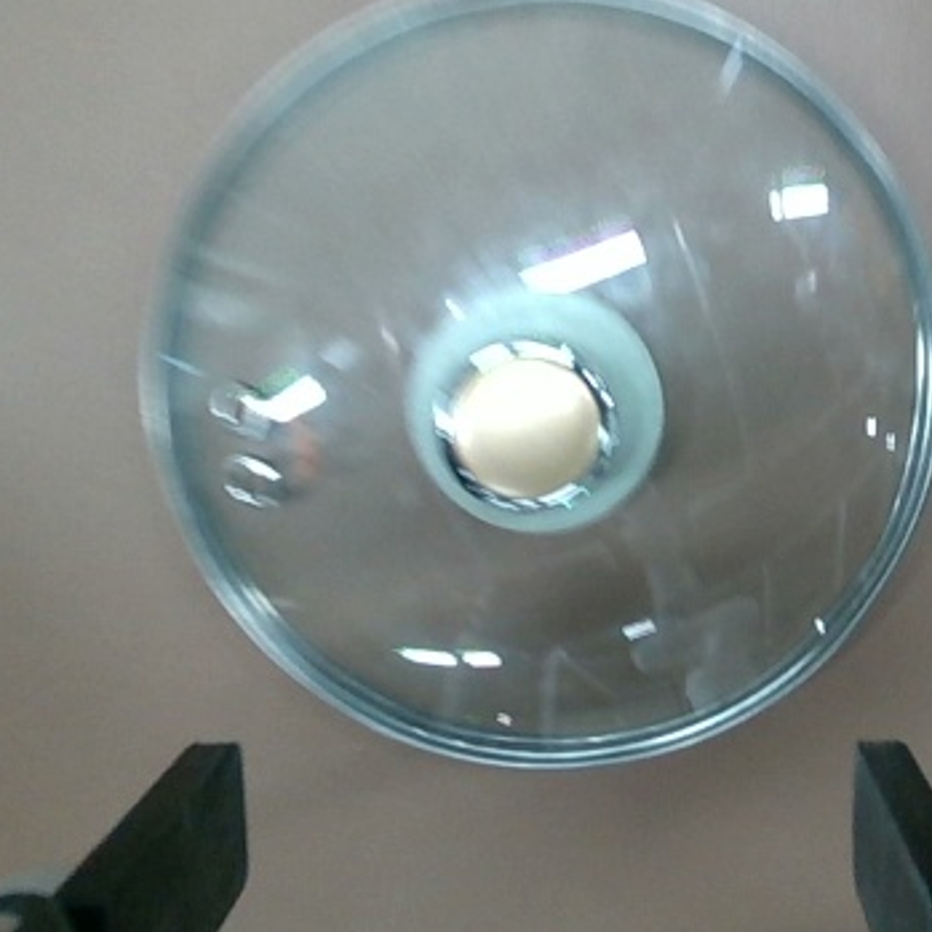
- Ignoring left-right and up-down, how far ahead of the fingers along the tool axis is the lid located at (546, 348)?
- approximately 4.1 inches
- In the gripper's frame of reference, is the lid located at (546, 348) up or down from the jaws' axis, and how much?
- 2.4 inches up
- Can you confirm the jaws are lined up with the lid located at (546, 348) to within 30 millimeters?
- no
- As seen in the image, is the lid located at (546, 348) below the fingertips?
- no
